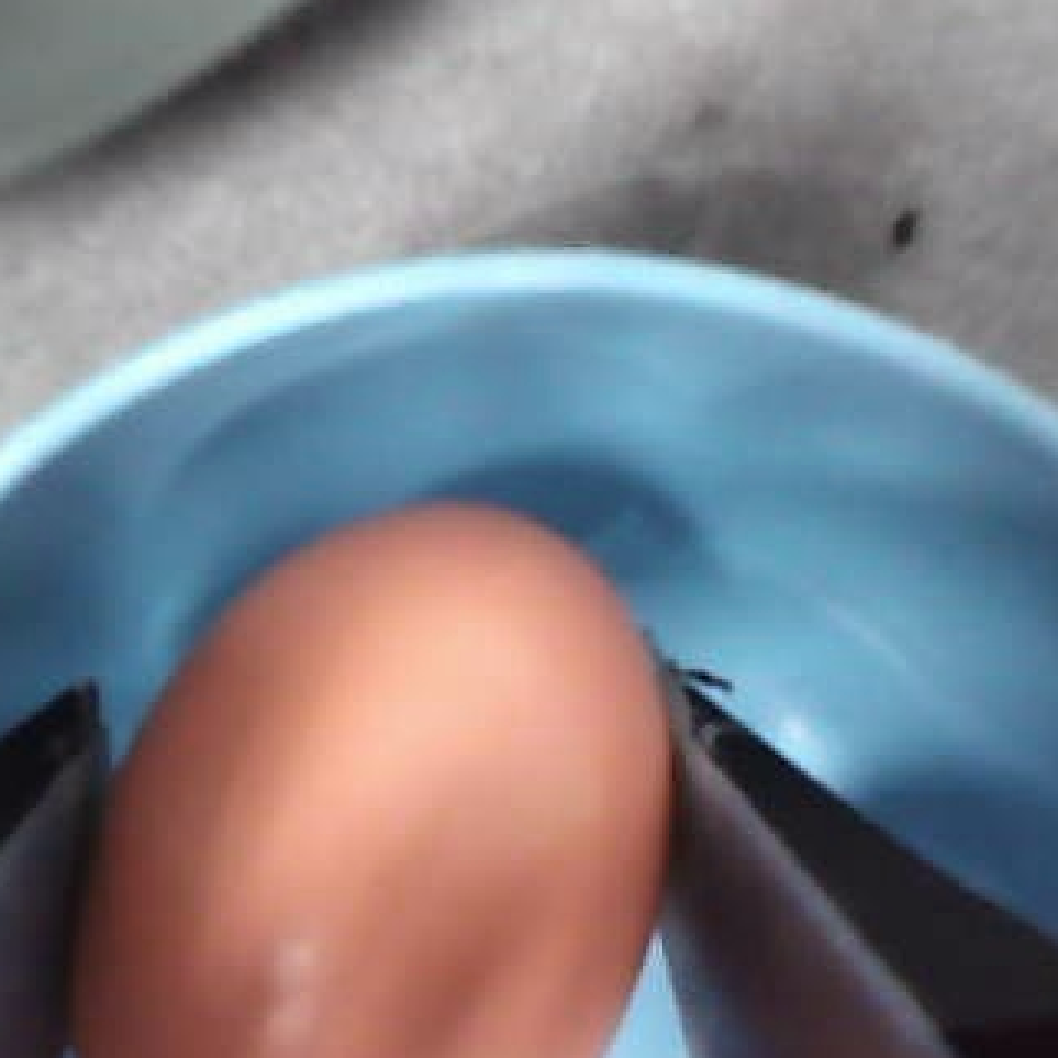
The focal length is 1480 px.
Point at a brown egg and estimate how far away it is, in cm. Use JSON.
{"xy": [387, 848], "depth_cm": 9.9}
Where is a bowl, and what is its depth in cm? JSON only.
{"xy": [950, 601], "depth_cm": 12.5}
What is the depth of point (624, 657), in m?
0.115
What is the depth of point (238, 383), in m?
0.109
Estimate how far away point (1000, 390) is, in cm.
10.4
